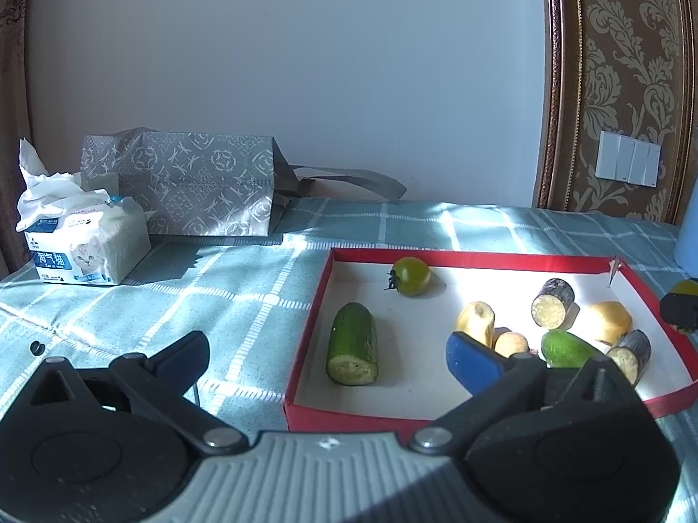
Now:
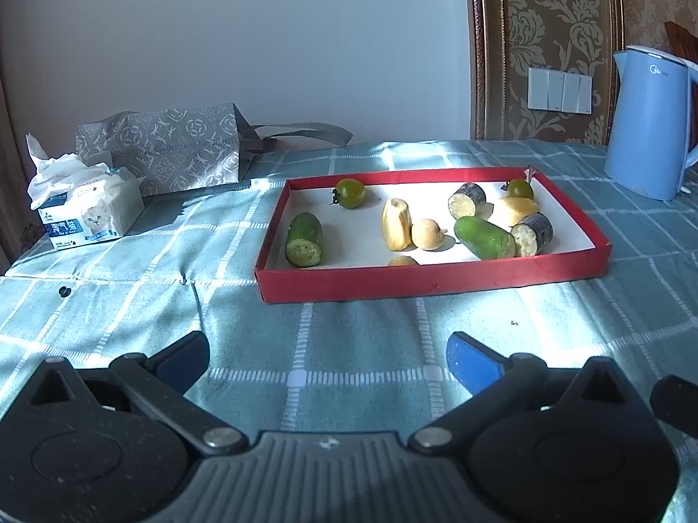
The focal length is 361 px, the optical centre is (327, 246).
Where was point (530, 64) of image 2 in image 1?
[603, 127]
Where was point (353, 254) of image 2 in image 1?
[413, 367]
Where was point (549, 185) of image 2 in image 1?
[638, 286]
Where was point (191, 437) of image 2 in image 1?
on the gripper
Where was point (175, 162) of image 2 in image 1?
[193, 198]
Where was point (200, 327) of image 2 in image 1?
hidden
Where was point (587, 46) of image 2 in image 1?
[659, 111]
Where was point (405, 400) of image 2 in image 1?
out of view
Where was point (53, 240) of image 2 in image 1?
[39, 271]
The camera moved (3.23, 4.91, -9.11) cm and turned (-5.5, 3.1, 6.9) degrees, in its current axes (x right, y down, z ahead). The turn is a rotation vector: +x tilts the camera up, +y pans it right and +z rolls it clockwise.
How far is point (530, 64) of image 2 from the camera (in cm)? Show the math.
Match in image 1: (603, 127)
Lens distortion: too large to triangulate
Depth ≈ 57.9 cm
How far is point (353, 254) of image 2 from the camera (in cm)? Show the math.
Match in image 1: (413, 367)
Lens distortion: too large to triangulate
Depth ≈ 33.4 cm
